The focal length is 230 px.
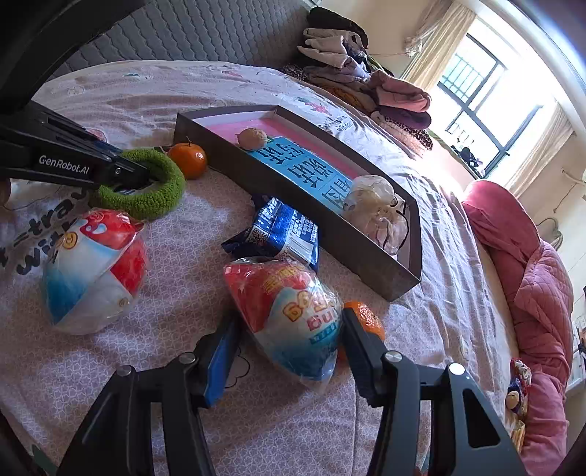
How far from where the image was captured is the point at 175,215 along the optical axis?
0.144 m

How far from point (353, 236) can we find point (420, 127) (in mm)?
1195

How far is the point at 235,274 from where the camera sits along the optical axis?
0.115 m

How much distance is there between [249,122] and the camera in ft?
1.011

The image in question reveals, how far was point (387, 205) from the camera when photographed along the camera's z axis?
0.722 feet

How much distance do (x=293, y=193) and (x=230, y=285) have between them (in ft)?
0.339

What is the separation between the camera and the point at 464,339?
0.685ft

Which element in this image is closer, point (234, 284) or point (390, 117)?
point (234, 284)

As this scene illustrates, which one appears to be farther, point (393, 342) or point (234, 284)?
point (393, 342)

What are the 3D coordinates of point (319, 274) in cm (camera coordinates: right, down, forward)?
(2.3, 1.4, 17.7)

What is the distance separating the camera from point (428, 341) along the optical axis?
18.1 cm

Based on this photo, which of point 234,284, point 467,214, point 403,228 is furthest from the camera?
point 467,214

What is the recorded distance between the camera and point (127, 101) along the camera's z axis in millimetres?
212

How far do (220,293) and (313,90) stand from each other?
0.935 metres

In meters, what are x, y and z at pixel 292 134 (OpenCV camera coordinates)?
(0.003, -0.210, 0.347)

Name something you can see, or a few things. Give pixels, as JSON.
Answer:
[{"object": "small orange", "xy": [366, 318]}]

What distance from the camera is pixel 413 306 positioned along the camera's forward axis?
20.6 cm

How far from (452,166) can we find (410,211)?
2725 millimetres
